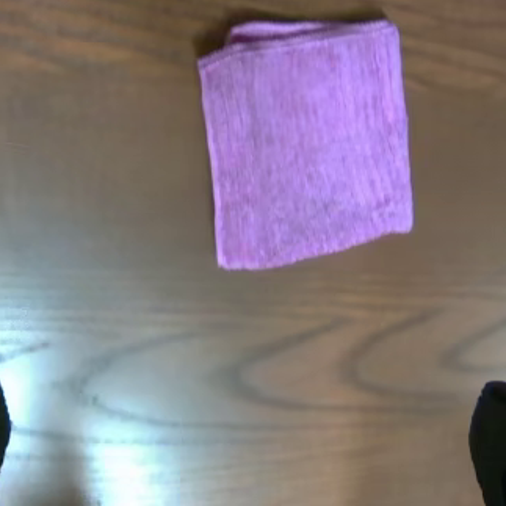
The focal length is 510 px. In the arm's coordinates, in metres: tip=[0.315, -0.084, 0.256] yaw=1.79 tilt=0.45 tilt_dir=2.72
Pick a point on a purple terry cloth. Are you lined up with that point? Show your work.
Purple terry cloth: pixel (301, 77)
Spot straight below the gripper: (126, 235)
Gap right in the image ~ 0.115 m
Gap up in the image ~ 0.109 m
Image right, in the arm's axes = (cos(yaw), sin(yaw)) = (cos(1.79), sin(1.79)) = (-0.217, 0.976)
Image up, in the arm's axes = (-sin(yaw), cos(yaw)) = (-0.976, -0.217)
Move = gap right * image right + gap up * image up = 0.115 * (-0.217, 0.976) + 0.109 * (-0.976, -0.217) = (-0.131, 0.089) m
Goal = tip + move = (0.315, -0.084) + (-0.131, 0.089) = (0.184, 0.005) m
Length of the move = sqrt((-0.131)**2 + 0.089**2) = 0.158 m
Lined up (within 0.02 m)? 0.158 >= 0.02, so no
